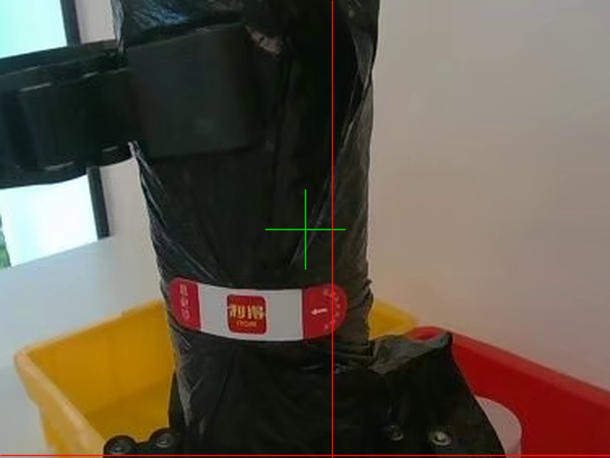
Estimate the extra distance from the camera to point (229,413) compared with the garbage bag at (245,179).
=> 2.1 centimetres
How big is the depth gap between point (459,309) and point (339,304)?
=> 40.1 centimetres
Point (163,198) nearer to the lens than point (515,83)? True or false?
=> true
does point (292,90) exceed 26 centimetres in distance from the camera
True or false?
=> false
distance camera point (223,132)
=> 11.1 centimetres
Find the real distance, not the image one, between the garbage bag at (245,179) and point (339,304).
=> 3.3 centimetres
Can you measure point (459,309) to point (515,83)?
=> 18.4 centimetres
